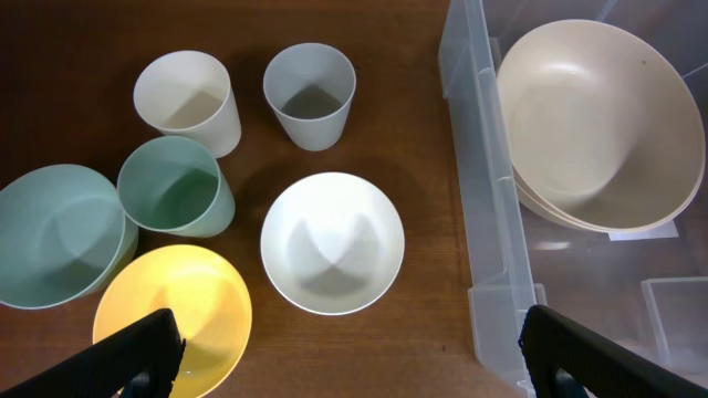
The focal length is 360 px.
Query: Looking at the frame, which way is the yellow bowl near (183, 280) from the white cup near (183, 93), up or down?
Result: down
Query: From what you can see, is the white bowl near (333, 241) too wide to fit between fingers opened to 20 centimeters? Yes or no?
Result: No.
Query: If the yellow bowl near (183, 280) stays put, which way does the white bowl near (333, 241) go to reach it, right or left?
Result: left
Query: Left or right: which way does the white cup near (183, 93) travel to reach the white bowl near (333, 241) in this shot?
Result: right
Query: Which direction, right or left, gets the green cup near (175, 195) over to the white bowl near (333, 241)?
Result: right
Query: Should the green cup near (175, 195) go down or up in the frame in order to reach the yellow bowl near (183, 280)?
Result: down
